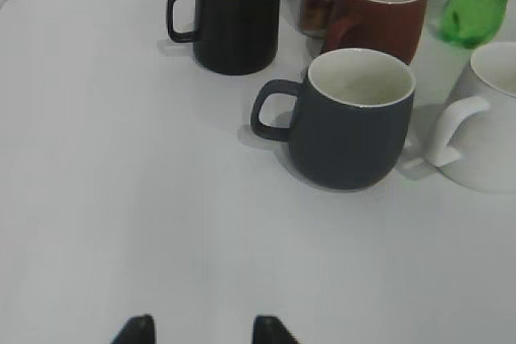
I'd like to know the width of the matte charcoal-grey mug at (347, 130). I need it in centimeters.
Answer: 11.7 cm
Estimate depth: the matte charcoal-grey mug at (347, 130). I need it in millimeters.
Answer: 360 mm
